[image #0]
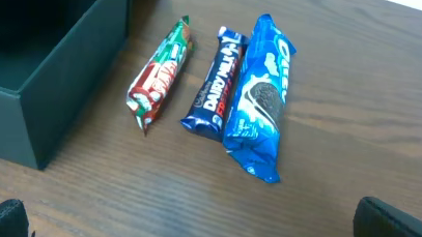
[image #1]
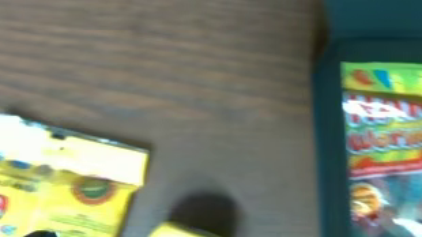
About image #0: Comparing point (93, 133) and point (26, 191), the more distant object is point (93, 133).
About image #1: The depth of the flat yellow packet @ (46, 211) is 0.302 meters.
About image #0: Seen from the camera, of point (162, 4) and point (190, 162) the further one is point (162, 4).
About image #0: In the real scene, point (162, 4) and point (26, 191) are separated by 0.277 meters, point to point.
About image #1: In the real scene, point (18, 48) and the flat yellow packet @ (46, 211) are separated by 0.133 meters, point to point.
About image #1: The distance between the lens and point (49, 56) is 0.354 meters.
